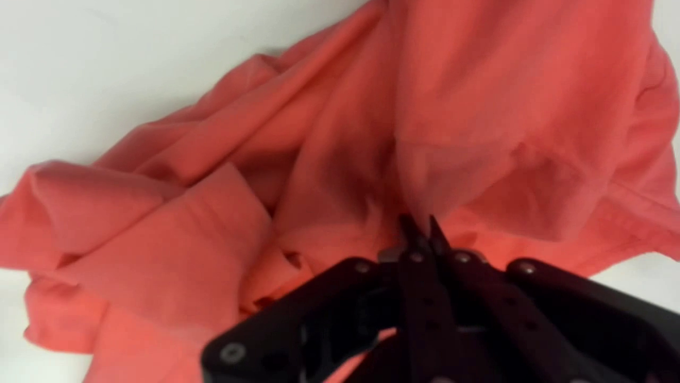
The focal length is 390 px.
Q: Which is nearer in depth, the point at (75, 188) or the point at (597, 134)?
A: The nearer one is the point at (75, 188).
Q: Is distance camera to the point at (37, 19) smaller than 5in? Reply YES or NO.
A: NO
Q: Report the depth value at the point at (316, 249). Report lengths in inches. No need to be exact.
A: Estimated at 7in.
